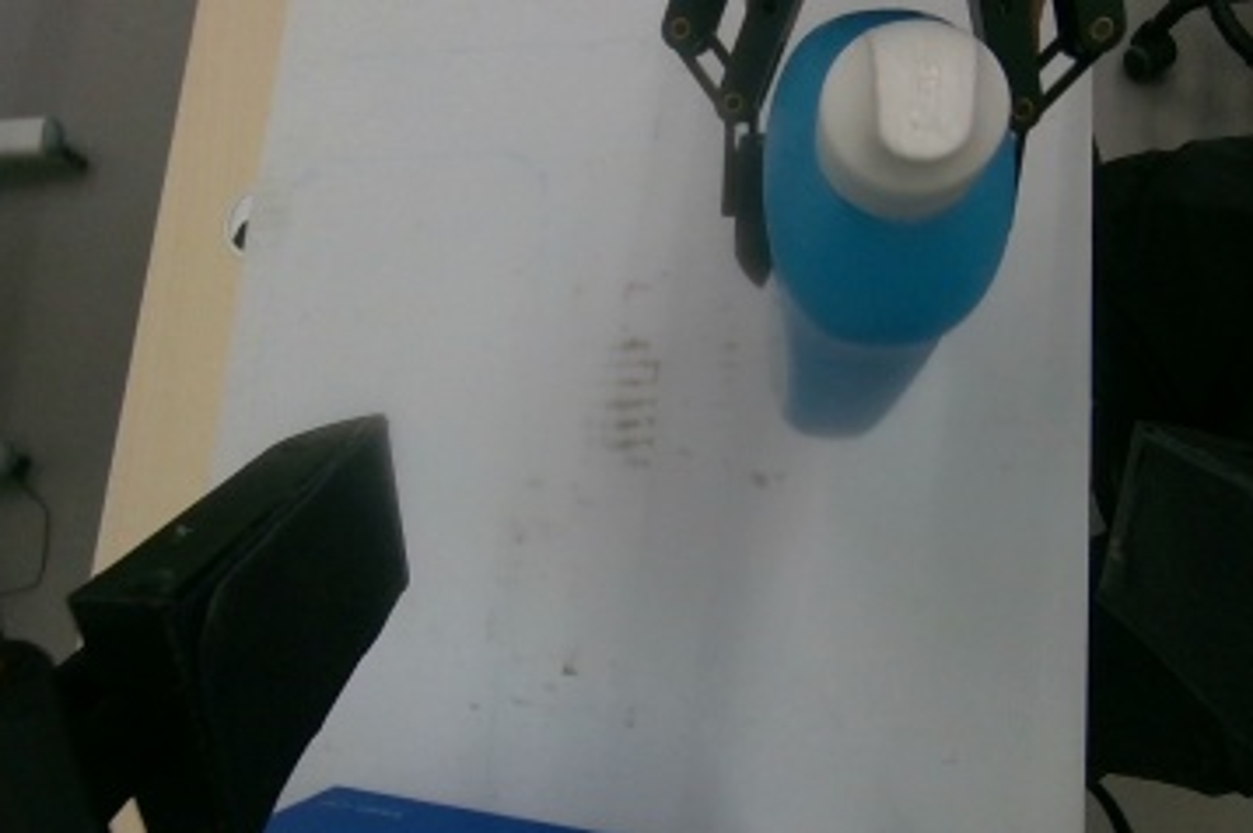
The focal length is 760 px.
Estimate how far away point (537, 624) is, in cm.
41.4
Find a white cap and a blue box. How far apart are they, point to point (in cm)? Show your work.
White cap: at (915, 96), depth ≈ 13.0 cm
Blue box: at (337, 806), depth ≈ 39.1 cm
Offset across the image ≈ 33.5 cm
Depth offset = 39.1 - 13.0 = 26.1 cm
Total distance = √(offset across the image² + depth offset²) = √(33.5² + 26.1²) = 42.5 cm
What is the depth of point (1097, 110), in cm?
105.0
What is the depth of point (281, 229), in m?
0.485
